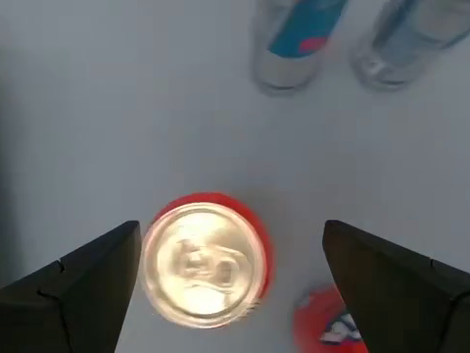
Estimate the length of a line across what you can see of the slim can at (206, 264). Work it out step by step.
True size ≈ 5.8 cm
Endpoints: (198, 193), (213, 326)
Apparent size = sqrt((213 - 198)^2 + (326 - 193)^2) = 134 px
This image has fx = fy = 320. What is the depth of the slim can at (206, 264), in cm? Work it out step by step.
Distance = focal length * true size / apparent size = 320 * 5.8 / 134 = 13.9 cm
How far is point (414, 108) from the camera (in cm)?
25.6
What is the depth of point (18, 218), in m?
0.28
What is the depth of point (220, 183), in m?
0.27
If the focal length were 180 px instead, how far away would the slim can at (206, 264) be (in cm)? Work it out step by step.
Distance = focal length * true size / apparent size = 180 * 5.8 / 134 = 7.8 cm
